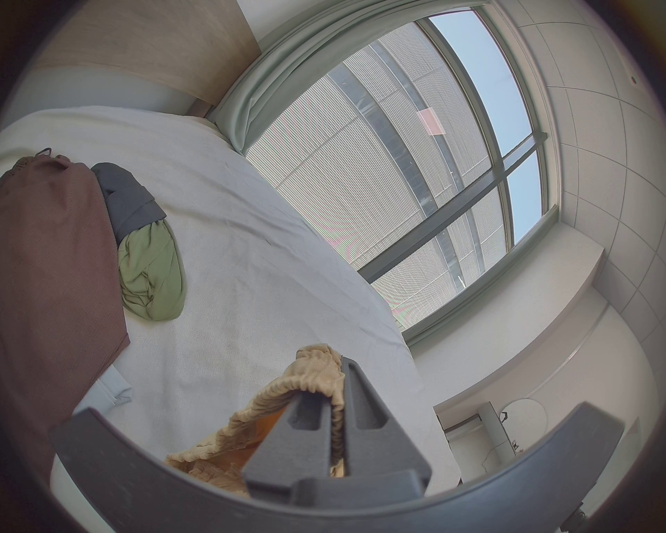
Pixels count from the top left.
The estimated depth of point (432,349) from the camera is 173 centimetres.
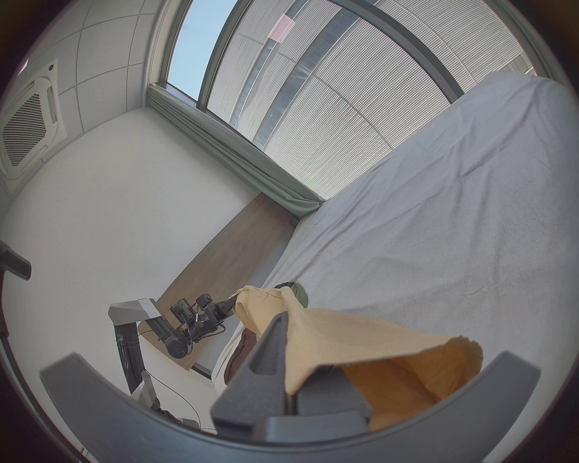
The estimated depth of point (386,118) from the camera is 80 centimetres.
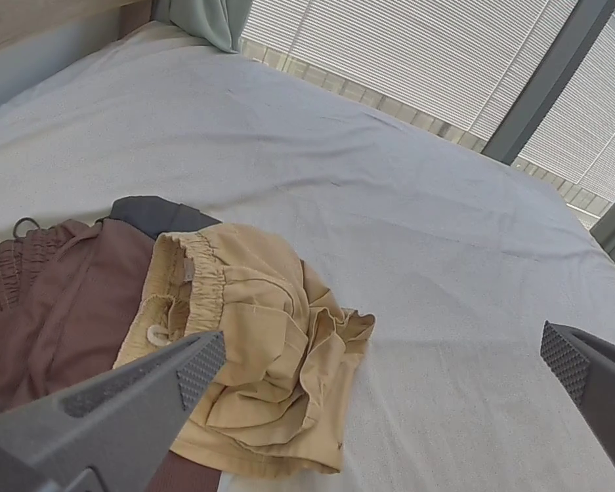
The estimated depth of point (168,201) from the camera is 53 centimetres.
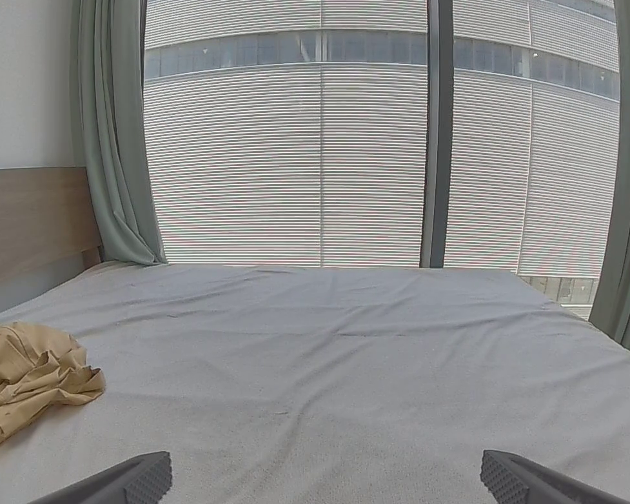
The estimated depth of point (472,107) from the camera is 134 centimetres.
